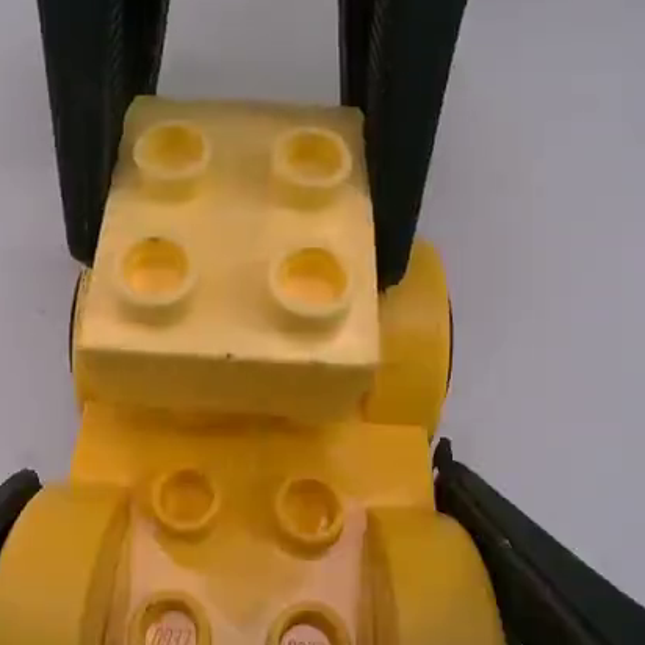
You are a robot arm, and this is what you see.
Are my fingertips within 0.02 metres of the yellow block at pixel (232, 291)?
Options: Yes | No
No

